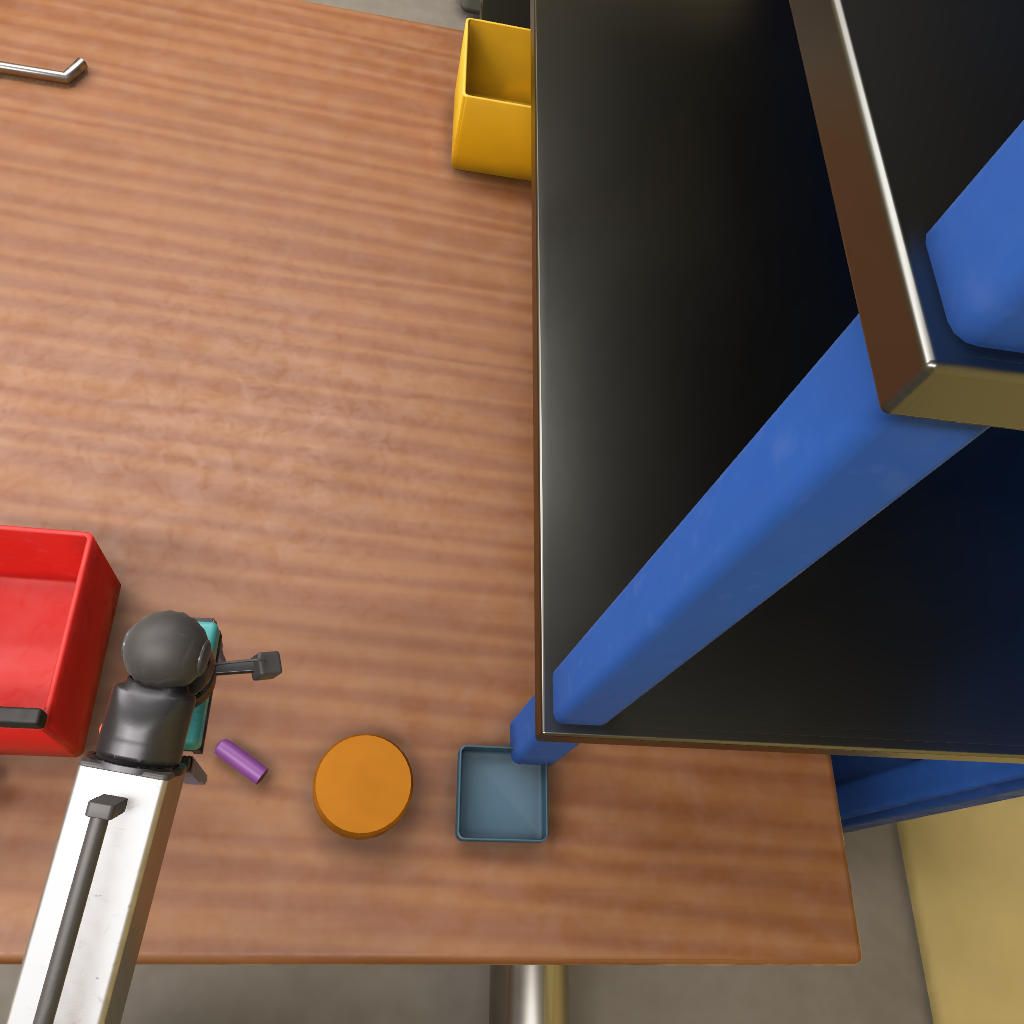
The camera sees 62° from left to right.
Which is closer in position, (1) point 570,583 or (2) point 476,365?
(1) point 570,583

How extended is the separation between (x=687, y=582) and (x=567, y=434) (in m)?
0.59

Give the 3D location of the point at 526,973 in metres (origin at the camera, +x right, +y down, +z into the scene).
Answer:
(0.030, 0.940, 1.742)

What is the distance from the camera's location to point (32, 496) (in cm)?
132.0

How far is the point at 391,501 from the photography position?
1434mm

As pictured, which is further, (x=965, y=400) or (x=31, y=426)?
(x=31, y=426)

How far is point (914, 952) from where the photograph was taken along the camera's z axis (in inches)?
83.46

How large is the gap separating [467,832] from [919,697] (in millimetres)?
647

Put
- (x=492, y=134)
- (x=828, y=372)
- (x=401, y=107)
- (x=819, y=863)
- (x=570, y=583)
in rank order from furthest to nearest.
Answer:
(x=401, y=107), (x=492, y=134), (x=819, y=863), (x=570, y=583), (x=828, y=372)

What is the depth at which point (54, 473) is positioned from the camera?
1.34 m

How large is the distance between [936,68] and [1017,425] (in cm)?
21.0

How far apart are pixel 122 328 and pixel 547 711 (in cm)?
101.2

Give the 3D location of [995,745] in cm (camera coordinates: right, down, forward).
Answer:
(64.1, 31.0, 113.5)

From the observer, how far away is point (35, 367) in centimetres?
141.7

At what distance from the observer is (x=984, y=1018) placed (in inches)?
74.77

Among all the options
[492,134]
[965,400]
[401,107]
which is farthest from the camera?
[401,107]

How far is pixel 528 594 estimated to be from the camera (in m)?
1.41

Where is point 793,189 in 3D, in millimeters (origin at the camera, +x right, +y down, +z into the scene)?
(511, -586, 1554)

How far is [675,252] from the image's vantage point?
1425mm

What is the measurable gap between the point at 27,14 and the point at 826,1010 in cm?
282.1

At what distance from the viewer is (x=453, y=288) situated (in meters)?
1.66

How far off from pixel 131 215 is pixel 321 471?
0.64 m

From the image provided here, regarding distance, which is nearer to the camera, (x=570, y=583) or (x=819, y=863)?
(x=570, y=583)
